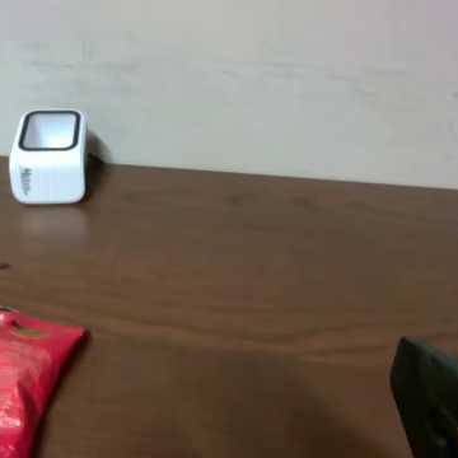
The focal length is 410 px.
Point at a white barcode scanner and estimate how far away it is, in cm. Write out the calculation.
Position in the image: (47, 157)
Opposite edges: (10, 156), (84, 156)
Span in pixels = 84 - 10 = 74 px
True span ≈ 8.5 cm
Distance = focal length · true span / span in pixels = 410 · 8.5 / 74 = 47.1 cm
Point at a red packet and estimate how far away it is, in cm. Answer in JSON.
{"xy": [22, 345], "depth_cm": 27.1}
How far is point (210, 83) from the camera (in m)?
0.547
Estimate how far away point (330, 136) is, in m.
0.563
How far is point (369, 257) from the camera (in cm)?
42.3
